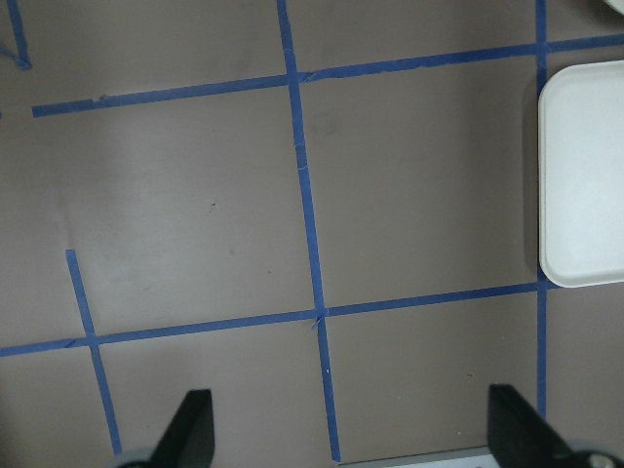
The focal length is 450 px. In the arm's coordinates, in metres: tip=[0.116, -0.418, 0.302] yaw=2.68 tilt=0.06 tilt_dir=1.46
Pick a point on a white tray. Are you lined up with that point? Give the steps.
White tray: pixel (581, 99)
Where the gripper would land: (320, 241)
Offset right in the picture ≈ 0.257 m
Offset up in the picture ≈ 0.134 m
Picture right, in the arm's axes = (cos(yaw), sin(yaw)) = (cos(2.68), sin(2.68)) = (-0.895, 0.445)
Picture up, in the arm's axes = (-sin(yaw), cos(yaw)) = (-0.445, -0.895)
Move = offset right * picture right + offset up * picture up = 0.257 * (-0.895, 0.445) + 0.134 * (-0.445, -0.895) = (-0.290, -0.006) m
Target = tip + move = (0.116, -0.418) + (-0.290, -0.006) = (-0.174, -0.424) m
Distance to move = sqrt((-0.290)^2 + (-0.006)^2) = 0.290 m
Lined up (within 0.02 m)? 0.290 >= 0.02, so no
